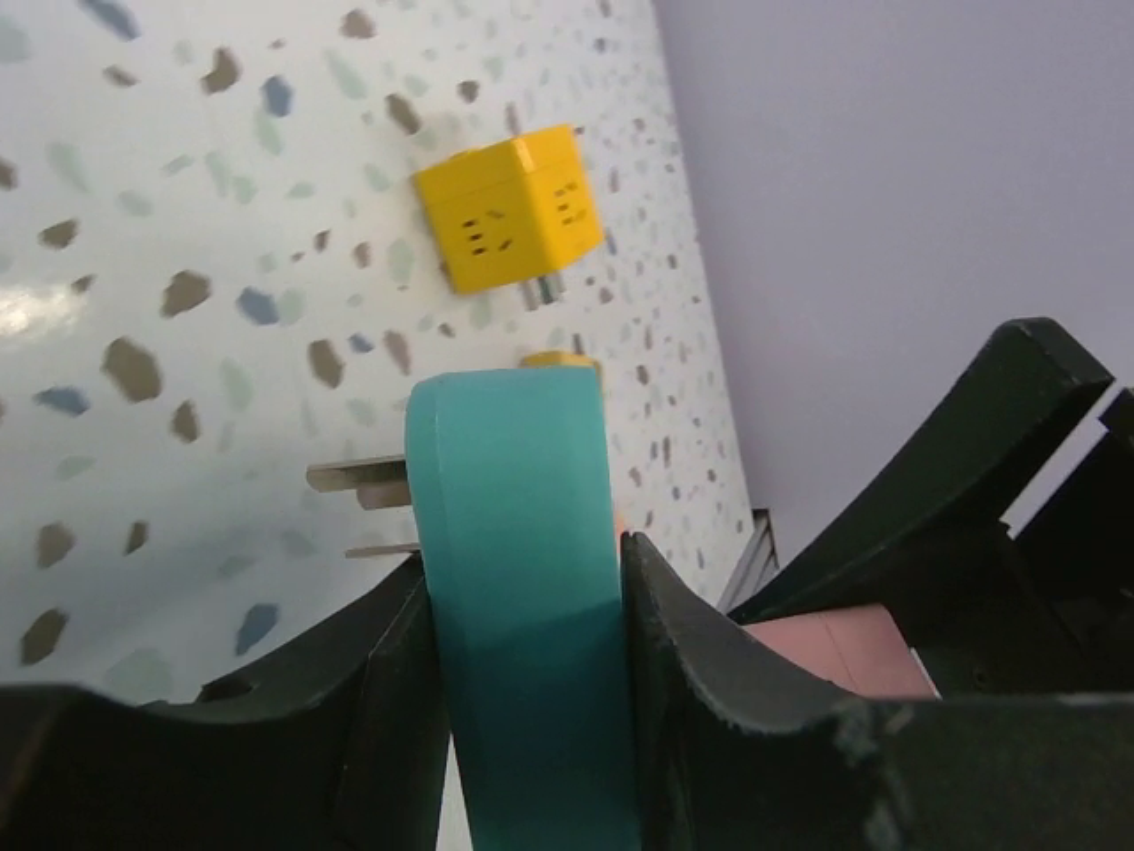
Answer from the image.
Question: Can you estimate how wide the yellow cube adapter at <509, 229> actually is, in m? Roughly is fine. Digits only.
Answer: 0.08

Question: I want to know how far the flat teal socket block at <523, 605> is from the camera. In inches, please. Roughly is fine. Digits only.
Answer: 4

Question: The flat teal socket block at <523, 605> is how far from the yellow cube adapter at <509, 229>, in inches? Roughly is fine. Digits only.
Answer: 9

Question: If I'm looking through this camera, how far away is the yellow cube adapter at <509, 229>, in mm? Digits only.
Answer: 304

